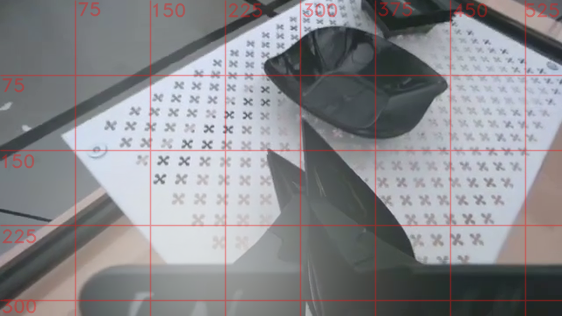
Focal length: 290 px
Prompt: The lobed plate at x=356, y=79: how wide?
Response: 8.9 cm.

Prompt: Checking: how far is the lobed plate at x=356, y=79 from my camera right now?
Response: 16.5 cm.

